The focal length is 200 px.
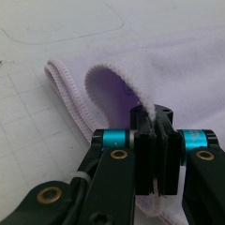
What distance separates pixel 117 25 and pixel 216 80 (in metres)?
0.14

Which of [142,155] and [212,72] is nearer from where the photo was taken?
[142,155]

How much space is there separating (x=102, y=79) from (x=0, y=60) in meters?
0.12

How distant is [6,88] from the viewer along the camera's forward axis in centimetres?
16.9

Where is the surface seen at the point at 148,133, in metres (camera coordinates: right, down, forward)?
(0.015, 0.009, 0.082)

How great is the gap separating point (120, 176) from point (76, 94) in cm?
8.5

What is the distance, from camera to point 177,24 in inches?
11.77

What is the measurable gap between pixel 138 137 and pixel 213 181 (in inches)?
1.25

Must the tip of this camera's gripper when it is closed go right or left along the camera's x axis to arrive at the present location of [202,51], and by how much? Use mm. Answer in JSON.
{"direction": "right", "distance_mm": 73}

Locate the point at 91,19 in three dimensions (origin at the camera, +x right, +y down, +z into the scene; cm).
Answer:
(-2.6, -11.9, 26.3)

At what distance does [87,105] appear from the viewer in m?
0.13

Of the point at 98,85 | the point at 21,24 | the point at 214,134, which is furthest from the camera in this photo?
the point at 21,24

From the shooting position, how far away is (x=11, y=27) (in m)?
0.22

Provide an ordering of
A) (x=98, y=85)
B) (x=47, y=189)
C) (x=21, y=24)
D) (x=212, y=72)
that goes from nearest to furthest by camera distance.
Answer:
(x=47, y=189)
(x=98, y=85)
(x=212, y=72)
(x=21, y=24)

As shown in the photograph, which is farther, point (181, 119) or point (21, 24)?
point (21, 24)

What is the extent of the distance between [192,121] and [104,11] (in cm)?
20.3

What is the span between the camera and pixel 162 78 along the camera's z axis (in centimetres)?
16.9

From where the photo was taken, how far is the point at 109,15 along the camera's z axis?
27.8cm

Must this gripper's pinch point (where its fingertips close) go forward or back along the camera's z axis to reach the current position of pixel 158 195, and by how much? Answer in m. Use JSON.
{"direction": "back", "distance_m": 0.024}

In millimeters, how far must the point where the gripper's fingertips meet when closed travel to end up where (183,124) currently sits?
62

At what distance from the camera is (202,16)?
0.34 metres

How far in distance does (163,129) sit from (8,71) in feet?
0.50

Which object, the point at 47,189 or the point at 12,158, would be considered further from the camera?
the point at 12,158

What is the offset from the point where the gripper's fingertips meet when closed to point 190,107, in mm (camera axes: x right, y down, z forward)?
(47, -12, 54)

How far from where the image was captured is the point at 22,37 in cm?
21.4

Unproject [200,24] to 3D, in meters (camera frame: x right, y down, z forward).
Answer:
(0.143, -0.141, 0.315)

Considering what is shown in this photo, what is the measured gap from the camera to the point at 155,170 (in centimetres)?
8.7
